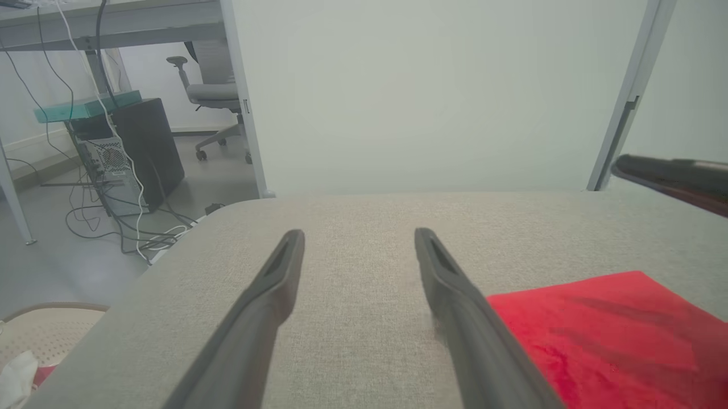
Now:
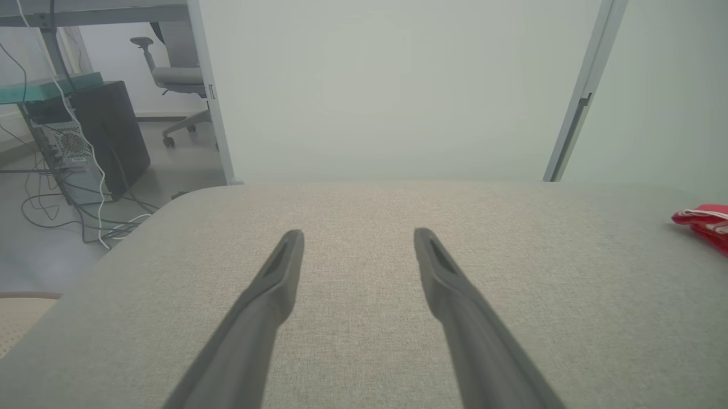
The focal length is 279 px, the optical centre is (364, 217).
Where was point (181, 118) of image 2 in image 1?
[213, 132]
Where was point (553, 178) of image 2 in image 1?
[597, 187]
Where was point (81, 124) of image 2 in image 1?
[122, 140]
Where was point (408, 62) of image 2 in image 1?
[441, 70]
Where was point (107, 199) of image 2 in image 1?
[144, 210]
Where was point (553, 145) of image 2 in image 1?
[598, 152]
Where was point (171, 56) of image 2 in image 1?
[204, 74]
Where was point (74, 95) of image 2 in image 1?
[115, 112]
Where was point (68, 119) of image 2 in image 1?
[110, 135]
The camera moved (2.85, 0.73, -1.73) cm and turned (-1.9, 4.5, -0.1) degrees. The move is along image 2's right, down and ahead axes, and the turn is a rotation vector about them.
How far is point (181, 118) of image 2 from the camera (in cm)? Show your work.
Same point in image 1: (213, 132)
Lens distortion: small
Corrected for the turn = (213, 132) rotated by (1.9, -4.5, 0.1) degrees = (182, 117)
Shift in x = 182 - 181 = 1 px, too small to triangulate
Depth ≈ 263.9 cm
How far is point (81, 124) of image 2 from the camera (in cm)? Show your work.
Same point in image 1: (122, 140)
Lens distortion: too large to triangulate
Depth ≈ 91.0 cm
